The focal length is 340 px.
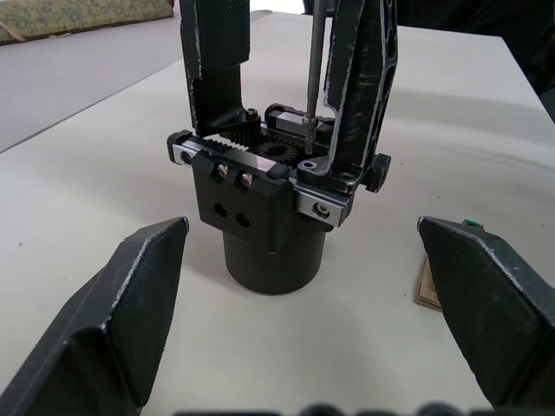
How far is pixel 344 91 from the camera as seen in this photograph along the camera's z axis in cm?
9.1

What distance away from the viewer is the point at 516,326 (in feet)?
0.20

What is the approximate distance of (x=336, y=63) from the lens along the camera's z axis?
8.9 cm

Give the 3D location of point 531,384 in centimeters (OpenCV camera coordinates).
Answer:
(4.6, 3.2, 6.0)

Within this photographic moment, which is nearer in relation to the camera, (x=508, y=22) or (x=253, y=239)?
(x=253, y=239)

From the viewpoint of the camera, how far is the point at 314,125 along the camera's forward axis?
12.8cm

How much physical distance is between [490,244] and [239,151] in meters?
0.08

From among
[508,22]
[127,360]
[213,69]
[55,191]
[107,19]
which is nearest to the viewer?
[127,360]

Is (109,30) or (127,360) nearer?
(127,360)

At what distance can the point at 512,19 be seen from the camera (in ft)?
2.55

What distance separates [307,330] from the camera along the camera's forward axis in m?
0.14

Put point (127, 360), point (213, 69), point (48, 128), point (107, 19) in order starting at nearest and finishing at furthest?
point (127, 360), point (213, 69), point (48, 128), point (107, 19)

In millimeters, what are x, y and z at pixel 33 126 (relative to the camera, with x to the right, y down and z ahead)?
(-200, -65, 279)

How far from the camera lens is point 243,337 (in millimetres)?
135

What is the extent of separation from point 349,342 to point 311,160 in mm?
73

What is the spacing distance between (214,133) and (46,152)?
0.18 metres

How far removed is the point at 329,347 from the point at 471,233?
0.08 meters

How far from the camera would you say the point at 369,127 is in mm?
98

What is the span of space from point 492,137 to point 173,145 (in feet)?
0.85

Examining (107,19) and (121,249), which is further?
(107,19)

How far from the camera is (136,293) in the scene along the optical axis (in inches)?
2.61

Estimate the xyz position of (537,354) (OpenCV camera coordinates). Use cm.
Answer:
(4.5, 2.6, 5.8)

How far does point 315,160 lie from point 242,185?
2.6 centimetres
